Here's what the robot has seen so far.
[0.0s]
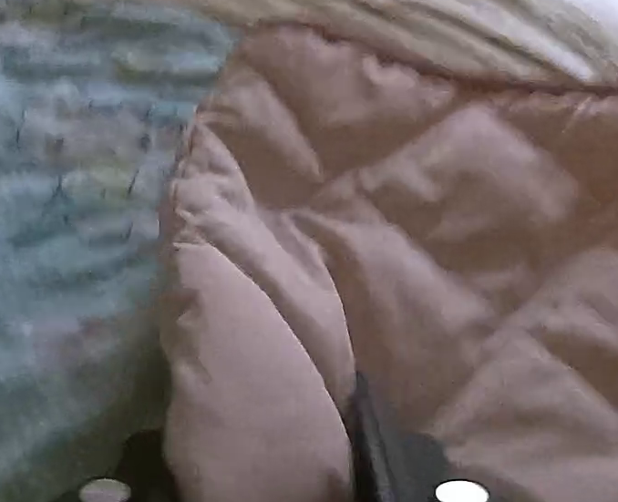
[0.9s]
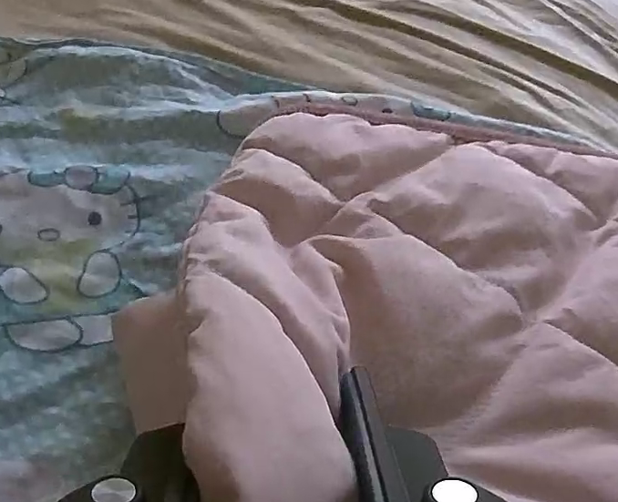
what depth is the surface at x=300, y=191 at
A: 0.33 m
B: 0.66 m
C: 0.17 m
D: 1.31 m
C: 0.17 m
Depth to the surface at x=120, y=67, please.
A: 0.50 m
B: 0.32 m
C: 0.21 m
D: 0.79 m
B: 0.32 m
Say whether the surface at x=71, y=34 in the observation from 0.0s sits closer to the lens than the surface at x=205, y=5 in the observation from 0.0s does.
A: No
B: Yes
B: Yes
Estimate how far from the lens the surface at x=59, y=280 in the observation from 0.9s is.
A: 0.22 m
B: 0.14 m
A: 0.22 m
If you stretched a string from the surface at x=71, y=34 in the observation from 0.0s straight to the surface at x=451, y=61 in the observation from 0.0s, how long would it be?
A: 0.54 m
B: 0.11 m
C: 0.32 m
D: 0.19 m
C: 0.32 m
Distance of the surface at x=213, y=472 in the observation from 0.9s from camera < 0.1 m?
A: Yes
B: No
A: Yes
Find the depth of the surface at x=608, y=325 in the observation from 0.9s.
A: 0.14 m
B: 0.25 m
A: 0.14 m
